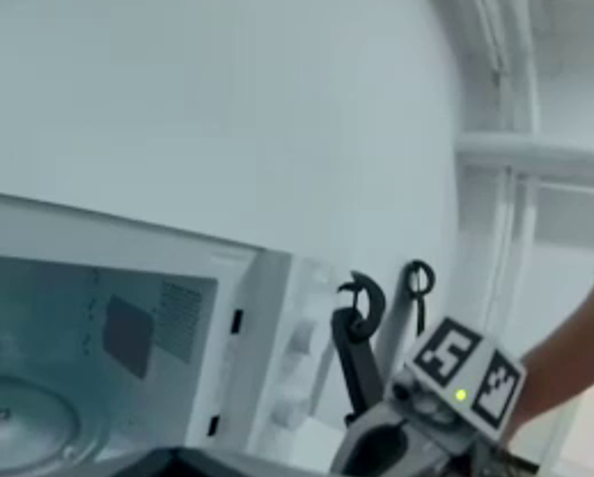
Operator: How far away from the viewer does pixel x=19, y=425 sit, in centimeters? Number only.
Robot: 21.3
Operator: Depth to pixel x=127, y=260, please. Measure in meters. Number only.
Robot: 0.204
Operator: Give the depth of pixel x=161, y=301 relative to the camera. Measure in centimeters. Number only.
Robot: 31.7
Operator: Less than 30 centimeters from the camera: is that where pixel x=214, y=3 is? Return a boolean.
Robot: false
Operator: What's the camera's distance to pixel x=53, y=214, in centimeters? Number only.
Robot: 15.9
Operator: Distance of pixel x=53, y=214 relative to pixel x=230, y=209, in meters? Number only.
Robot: 0.614
